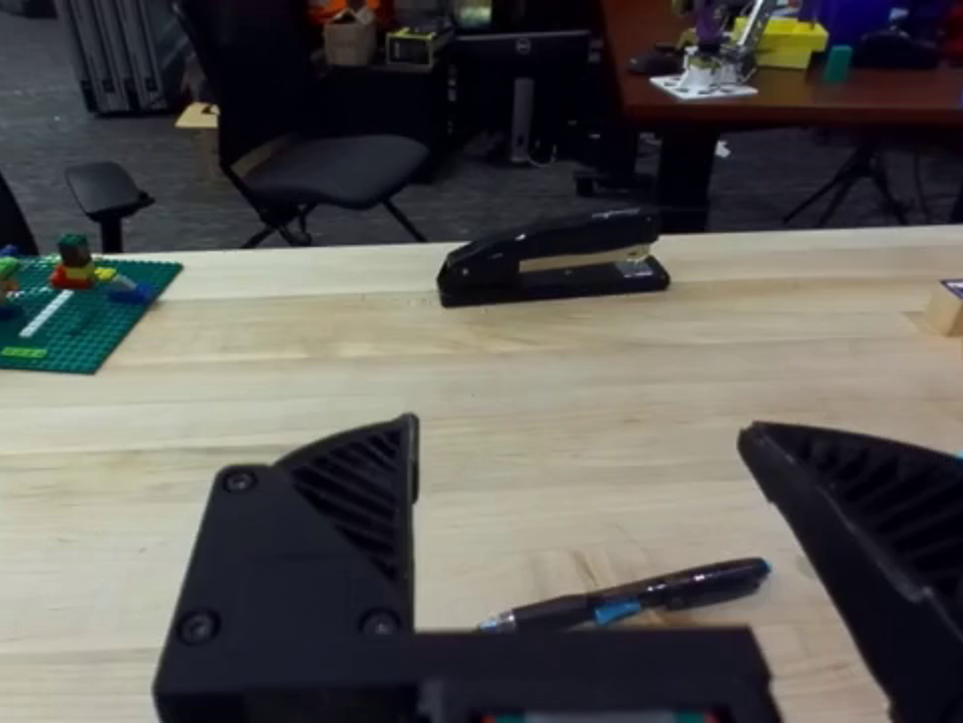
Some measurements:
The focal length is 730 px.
<question>Estimate the distance that separates the black stapler at x=566, y=258 and the pen at x=723, y=581. (in mm)</question>
<answer>293</answer>
<question>Along whichever side is longest, how long is the black stapler at x=566, y=258 (mm)?</question>
<answer>158</answer>
